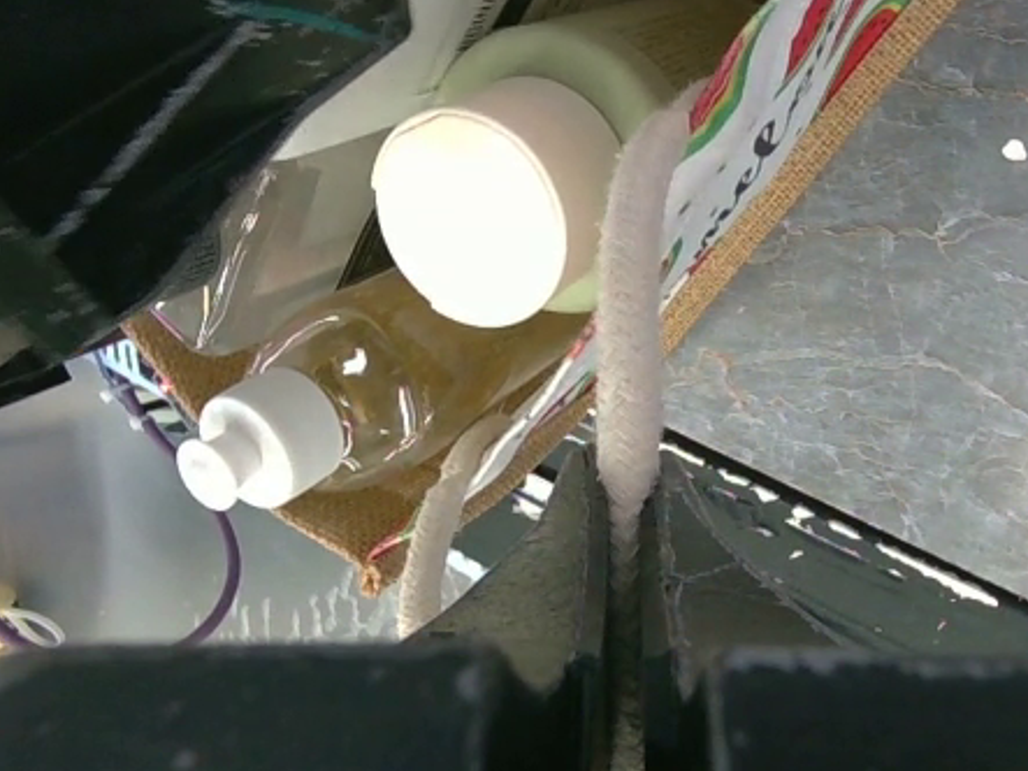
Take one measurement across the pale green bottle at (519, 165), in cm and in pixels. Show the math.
Physical size ≈ 8.1 cm
Endpoints: (440, 312), (604, 10)
Apparent size = √((604 − 440)² + (312 − 10)²) = 344 px
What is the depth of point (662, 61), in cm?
21.3
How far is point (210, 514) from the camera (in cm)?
55.0
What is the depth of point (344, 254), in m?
0.25
